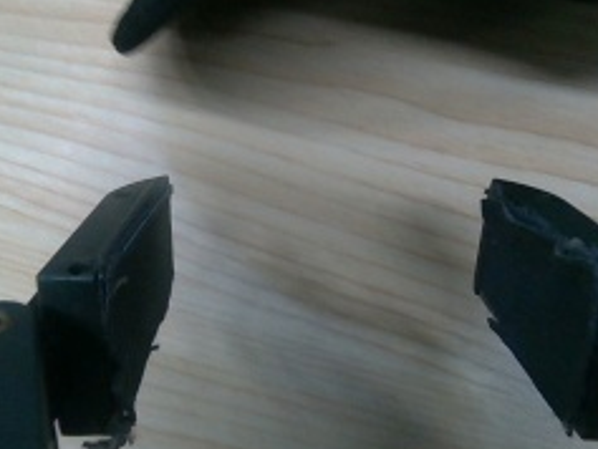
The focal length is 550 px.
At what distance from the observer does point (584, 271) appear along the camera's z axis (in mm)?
72

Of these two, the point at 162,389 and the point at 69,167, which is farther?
the point at 69,167

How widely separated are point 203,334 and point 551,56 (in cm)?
12.7

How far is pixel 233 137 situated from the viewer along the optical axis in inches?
6.21

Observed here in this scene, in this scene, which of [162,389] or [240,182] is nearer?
[162,389]

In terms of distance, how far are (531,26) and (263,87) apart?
84 millimetres

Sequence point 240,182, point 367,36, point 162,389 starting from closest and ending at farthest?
point 162,389, point 240,182, point 367,36

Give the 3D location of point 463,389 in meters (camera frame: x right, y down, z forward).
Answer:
(0.037, 0.037, 0.127)

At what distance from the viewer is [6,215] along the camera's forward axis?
150 mm

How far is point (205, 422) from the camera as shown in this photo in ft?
0.407

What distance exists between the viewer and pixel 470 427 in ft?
0.405

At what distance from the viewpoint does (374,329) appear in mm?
133

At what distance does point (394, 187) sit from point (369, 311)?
0.035 metres

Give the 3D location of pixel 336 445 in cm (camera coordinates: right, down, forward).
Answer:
(0.8, 4.8, 12.2)

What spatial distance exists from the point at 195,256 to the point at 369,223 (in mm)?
46

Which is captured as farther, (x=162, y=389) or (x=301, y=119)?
(x=301, y=119)

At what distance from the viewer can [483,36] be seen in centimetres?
16.8

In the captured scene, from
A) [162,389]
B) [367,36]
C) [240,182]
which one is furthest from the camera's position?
[367,36]

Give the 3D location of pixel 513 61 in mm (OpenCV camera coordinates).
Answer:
(63, -48, 162)

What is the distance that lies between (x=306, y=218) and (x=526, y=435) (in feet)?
0.231

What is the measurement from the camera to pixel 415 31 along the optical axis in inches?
6.73

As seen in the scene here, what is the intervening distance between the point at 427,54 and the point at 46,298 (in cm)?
13.6

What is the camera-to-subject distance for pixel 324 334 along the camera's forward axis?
0.133 m
